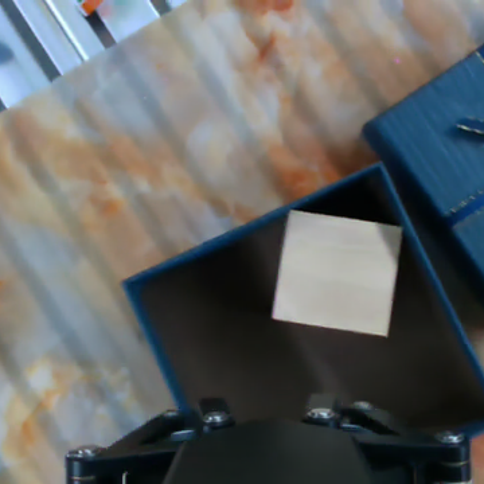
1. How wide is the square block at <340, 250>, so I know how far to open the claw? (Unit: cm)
about 6.0 cm
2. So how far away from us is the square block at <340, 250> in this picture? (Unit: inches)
about 12.4 in
